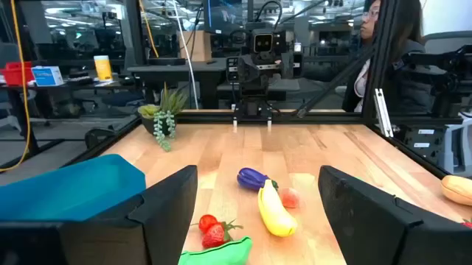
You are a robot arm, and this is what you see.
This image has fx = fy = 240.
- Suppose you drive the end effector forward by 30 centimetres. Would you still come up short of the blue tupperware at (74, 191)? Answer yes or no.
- no
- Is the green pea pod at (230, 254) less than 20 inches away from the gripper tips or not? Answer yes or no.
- yes
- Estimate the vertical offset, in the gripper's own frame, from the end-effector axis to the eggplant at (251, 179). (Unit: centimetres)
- 15.3 centimetres down
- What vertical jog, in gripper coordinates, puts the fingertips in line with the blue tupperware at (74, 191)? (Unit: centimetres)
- 15.8 centimetres down
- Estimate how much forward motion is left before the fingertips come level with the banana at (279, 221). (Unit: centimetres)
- 14.5 centimetres
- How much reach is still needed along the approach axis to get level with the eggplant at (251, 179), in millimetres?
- 258 millimetres
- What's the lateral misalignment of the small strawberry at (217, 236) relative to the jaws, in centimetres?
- 3.6 centimetres to the left
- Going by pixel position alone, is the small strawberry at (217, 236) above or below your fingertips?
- below
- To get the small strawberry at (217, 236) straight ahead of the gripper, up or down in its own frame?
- down
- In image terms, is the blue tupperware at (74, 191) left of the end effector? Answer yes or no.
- yes
